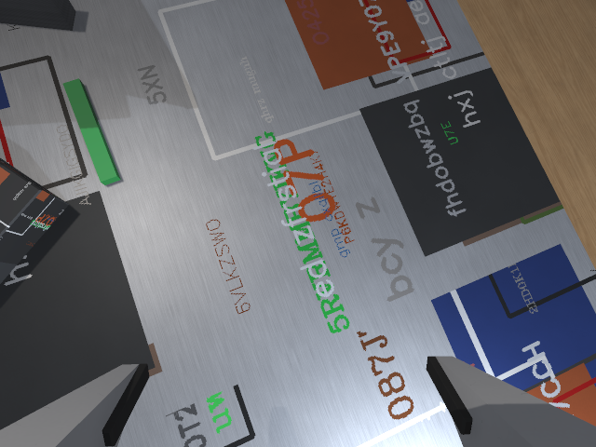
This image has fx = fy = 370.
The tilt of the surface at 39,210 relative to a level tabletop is 90°.
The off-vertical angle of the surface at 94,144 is 90°.
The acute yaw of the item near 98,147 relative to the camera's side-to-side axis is 66°.
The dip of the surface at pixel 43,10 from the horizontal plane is 90°.
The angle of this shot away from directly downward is 14°.
